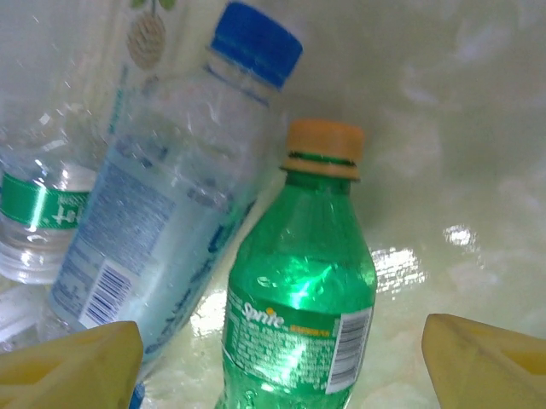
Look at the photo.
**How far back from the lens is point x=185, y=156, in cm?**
12cm

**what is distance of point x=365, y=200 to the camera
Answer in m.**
0.16m

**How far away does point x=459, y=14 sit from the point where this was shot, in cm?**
13cm

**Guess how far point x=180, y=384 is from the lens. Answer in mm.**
203mm

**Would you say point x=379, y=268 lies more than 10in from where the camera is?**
no

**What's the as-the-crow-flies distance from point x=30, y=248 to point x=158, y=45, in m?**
0.11m

